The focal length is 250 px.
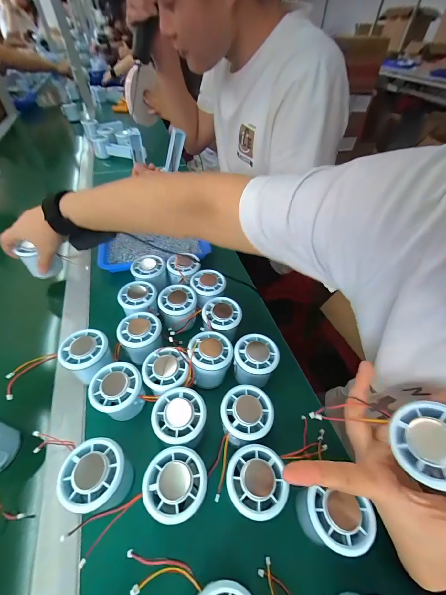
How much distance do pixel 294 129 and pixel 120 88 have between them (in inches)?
69.20

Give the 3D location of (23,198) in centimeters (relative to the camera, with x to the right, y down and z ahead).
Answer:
(-106.2, -52.8, 135.0)

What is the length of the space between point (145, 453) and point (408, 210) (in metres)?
0.348

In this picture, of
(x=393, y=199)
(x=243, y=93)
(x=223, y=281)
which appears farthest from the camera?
(x=243, y=93)

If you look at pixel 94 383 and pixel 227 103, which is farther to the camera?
pixel 227 103

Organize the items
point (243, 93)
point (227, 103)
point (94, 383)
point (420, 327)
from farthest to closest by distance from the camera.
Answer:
point (227, 103), point (243, 93), point (94, 383), point (420, 327)

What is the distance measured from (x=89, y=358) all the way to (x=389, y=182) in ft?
1.147

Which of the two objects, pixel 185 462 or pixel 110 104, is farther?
pixel 110 104

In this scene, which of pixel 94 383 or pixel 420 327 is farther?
pixel 94 383

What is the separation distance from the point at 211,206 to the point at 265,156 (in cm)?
28.3

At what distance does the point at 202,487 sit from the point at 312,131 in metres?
0.511

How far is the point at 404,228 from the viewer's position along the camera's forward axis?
0.172 metres

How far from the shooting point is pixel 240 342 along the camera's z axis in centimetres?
33.6

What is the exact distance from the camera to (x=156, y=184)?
0.290 meters

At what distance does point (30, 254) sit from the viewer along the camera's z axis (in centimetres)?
42.3

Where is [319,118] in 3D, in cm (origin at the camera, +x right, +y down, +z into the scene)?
(15.2, -28.2, 40.0)

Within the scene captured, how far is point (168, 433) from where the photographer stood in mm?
262

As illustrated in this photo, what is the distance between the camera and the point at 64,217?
1.101 ft

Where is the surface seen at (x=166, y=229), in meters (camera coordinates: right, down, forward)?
(-0.074, -0.090, 0.334)

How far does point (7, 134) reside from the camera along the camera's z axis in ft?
4.115

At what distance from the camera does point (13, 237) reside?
0.405 meters

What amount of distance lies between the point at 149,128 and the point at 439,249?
3.623 ft

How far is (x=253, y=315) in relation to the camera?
463 mm
